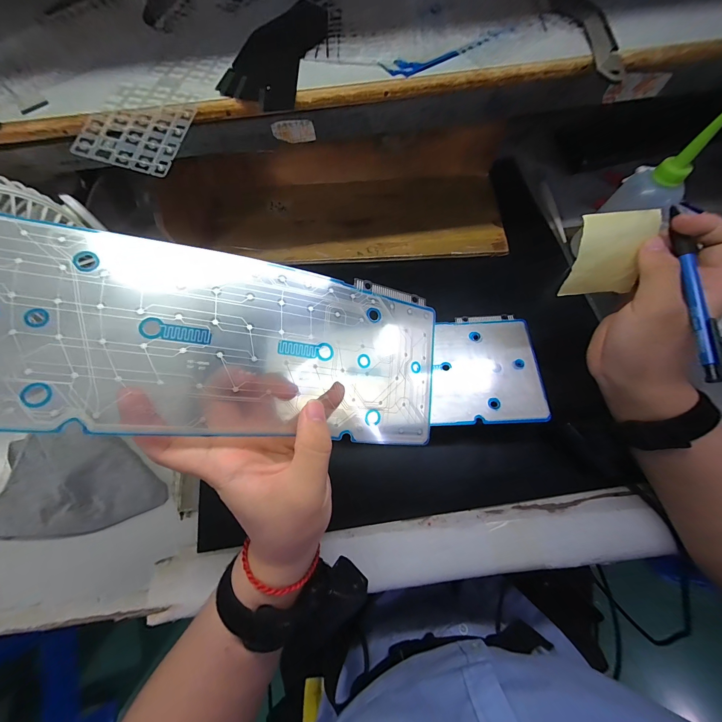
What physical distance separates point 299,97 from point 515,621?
0.637 meters

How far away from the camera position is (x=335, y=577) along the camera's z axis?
25.5cm

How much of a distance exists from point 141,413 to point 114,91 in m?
0.265

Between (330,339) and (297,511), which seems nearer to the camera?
(297,511)

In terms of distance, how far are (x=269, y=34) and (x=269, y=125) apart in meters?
0.082

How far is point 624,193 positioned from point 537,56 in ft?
0.625

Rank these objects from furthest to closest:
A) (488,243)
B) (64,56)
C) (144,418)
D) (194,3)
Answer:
(488,243), (194,3), (64,56), (144,418)

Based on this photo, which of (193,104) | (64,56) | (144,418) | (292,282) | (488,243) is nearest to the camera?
(144,418)

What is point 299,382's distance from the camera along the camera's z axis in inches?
7.72

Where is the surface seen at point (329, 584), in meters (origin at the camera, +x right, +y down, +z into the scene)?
(-0.026, 0.184, 0.253)

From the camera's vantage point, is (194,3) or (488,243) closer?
(194,3)

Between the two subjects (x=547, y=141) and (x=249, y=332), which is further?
(x=547, y=141)

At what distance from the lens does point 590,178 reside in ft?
1.417

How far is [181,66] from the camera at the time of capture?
255 millimetres

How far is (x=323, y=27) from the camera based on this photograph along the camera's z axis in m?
0.260

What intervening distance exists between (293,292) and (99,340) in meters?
0.106

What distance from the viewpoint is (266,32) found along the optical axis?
0.864ft

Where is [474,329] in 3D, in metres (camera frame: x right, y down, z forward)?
(0.122, -0.034, 0.332)

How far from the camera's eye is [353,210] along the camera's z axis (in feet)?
1.473

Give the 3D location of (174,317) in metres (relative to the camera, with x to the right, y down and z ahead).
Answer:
(-0.105, -0.024, 0.173)

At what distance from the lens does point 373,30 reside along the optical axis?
0.832 ft

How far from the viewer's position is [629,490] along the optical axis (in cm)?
30.9

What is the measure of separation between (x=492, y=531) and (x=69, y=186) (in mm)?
816
